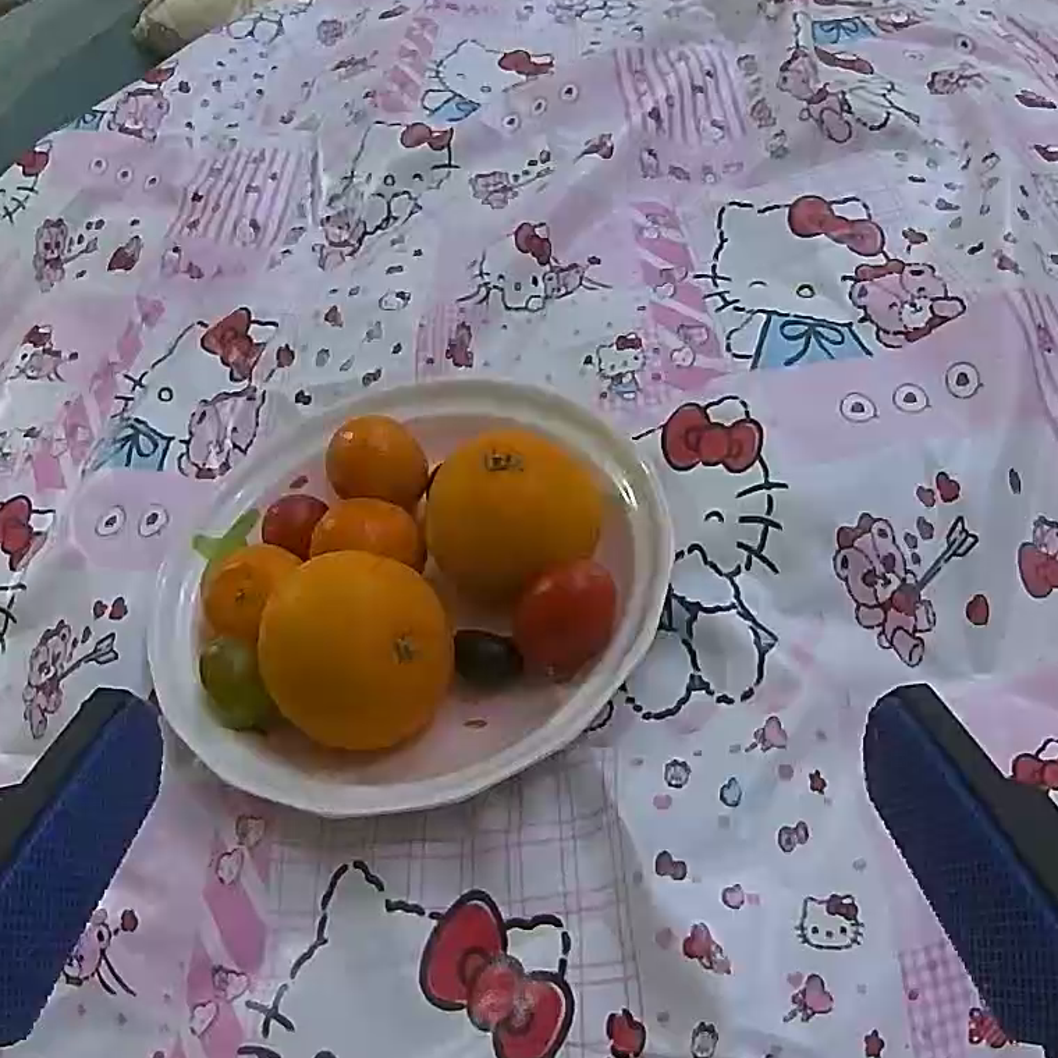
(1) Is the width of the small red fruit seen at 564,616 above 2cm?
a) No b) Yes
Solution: b)
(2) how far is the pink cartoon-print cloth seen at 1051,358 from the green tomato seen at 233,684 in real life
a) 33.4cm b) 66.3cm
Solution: a)
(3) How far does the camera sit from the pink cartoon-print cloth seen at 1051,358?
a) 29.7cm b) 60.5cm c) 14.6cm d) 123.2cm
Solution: a)
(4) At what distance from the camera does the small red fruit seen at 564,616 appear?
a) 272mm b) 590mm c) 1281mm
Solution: a)
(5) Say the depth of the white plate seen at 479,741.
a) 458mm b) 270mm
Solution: b)
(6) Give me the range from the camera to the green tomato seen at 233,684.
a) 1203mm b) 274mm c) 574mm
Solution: b)
